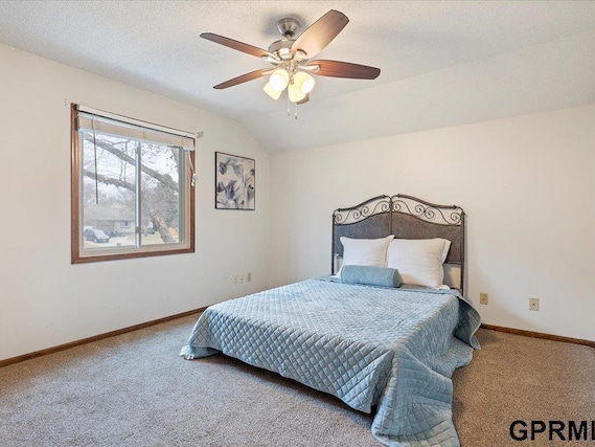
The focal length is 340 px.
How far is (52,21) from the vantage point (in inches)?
84.7

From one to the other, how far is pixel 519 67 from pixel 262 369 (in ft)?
9.76

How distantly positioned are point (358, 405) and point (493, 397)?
0.87m

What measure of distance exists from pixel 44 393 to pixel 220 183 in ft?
8.40

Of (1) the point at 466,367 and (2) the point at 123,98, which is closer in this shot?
(1) the point at 466,367

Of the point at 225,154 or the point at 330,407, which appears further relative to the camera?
the point at 225,154

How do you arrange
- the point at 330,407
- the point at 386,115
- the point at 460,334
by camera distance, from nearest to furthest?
the point at 330,407 → the point at 460,334 → the point at 386,115

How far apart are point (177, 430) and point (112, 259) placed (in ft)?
6.17

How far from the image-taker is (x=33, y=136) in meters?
2.58

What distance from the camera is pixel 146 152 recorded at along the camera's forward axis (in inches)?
133

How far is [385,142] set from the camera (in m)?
3.82

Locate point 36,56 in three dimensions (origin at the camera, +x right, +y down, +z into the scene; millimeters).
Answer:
(-2004, -1283, 2580)

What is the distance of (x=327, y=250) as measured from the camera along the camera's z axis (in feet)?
13.8

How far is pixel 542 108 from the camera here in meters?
2.96

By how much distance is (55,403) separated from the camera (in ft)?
6.35

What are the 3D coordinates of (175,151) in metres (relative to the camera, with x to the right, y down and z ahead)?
(-1.33, -0.78, 3.67)

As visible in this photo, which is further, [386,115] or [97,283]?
[386,115]

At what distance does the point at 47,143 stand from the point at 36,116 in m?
0.21

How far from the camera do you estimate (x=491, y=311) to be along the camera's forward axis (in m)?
3.23

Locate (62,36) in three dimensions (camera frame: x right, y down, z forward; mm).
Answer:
(-1621, -1290, 2320)

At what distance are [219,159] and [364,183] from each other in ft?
5.70

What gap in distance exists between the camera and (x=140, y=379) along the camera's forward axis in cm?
223

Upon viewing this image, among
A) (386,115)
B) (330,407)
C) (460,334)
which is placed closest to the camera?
(330,407)
